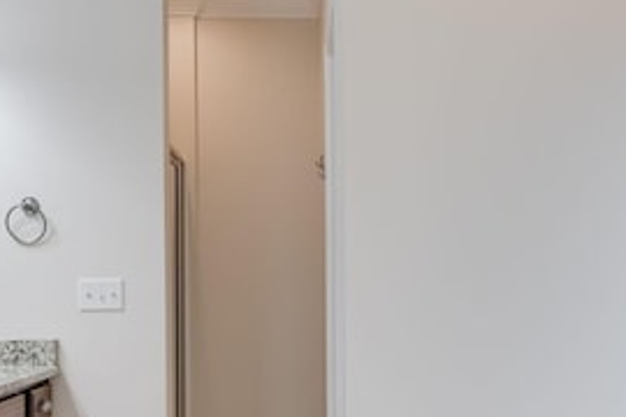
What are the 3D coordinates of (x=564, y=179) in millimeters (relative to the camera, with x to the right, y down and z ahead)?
(604, -63, 1601)

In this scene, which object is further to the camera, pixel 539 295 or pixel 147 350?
pixel 147 350

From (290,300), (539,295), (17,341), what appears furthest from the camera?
(290,300)

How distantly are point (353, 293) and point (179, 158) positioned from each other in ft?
6.10

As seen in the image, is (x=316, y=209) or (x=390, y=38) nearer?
(x=390, y=38)

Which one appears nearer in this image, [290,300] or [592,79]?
[592,79]

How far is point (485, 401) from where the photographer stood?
1.55m

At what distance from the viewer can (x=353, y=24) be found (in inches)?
64.7

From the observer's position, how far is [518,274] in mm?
1579

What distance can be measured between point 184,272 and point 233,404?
713mm

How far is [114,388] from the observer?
2.41 m

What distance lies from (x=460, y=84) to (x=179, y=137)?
79.1 inches

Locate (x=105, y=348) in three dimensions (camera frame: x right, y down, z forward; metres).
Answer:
(-0.76, 0.53, 2.42)

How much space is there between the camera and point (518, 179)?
160 cm

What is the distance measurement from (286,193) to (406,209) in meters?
1.81

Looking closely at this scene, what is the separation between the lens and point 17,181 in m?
2.48

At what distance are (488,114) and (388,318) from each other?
21.4 inches

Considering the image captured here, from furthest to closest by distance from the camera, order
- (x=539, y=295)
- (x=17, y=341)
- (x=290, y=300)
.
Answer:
1. (x=290, y=300)
2. (x=17, y=341)
3. (x=539, y=295)

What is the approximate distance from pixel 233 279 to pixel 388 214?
187 centimetres

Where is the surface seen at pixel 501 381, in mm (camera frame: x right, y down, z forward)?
(455, 419, 1553)

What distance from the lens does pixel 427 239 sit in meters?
1.59

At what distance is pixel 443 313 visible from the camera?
5.16 feet

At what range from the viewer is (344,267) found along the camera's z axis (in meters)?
1.60
